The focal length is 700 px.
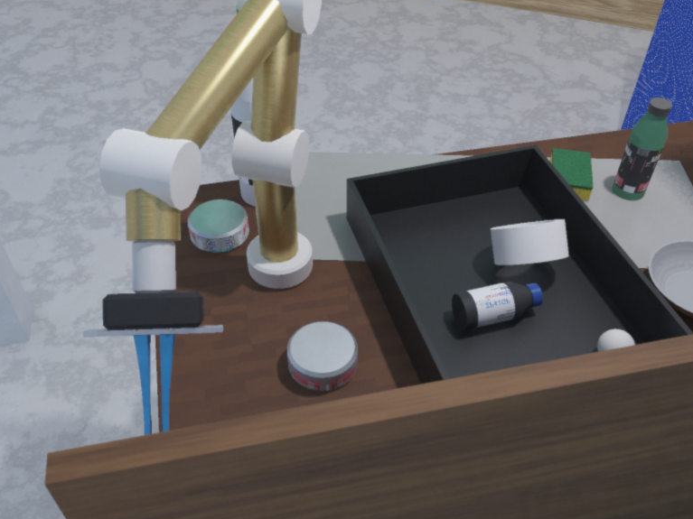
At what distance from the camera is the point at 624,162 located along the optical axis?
3.467 feet

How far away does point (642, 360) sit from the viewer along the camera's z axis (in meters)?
0.45

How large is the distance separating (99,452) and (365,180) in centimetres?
66.4

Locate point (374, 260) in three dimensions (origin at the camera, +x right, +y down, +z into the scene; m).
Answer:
(0.038, 0.001, 0.936)

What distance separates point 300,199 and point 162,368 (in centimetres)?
46.5

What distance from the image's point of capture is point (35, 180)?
8.590 ft

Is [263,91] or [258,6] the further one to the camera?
[263,91]

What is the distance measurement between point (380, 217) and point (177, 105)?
0.43m

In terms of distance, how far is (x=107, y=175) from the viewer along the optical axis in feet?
2.17

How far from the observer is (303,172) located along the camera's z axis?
0.85 meters

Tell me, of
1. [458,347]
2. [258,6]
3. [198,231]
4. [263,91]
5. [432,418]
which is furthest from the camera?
[198,231]

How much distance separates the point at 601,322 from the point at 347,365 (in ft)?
1.13

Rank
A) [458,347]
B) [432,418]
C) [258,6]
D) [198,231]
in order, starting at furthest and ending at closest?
[198,231]
[458,347]
[258,6]
[432,418]

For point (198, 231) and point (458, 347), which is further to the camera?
point (198, 231)

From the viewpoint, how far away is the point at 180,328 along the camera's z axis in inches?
26.29

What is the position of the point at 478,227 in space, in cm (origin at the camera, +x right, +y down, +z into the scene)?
(19.6, -4.8, 103.4)

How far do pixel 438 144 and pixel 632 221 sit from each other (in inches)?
70.91

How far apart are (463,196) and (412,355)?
333 millimetres

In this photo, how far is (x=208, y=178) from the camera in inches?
103.88

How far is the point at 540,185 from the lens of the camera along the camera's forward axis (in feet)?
3.46

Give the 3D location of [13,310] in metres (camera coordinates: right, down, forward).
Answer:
(-0.945, 0.143, 1.973)

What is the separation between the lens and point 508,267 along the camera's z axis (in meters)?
0.97
